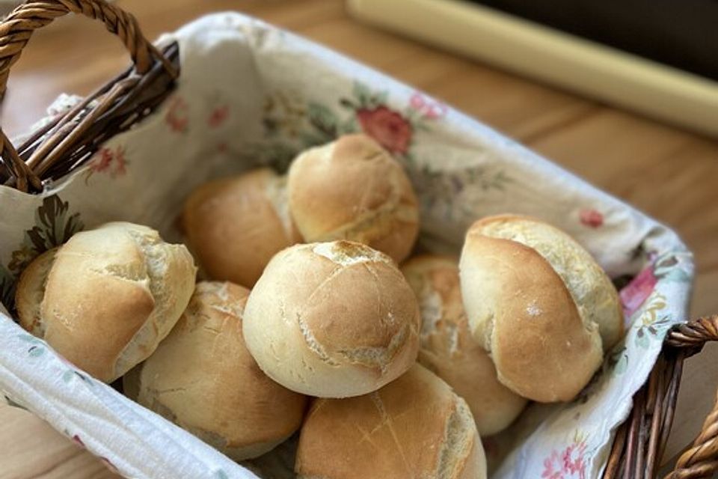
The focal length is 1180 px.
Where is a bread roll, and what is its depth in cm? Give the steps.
Position in the image: (538, 305)
Edges: (490, 217), (581, 388)
Apparent span = sqrt((581 - 490)^2 + (388 - 217)^2) = 194 px
Physical span: about 9.0 cm
Depth = focal length * physical span / apparent span = 1180 * 9.0 / 194 = 54.7 cm
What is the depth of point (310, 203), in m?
0.598
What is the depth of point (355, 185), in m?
0.600
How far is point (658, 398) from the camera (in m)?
0.526
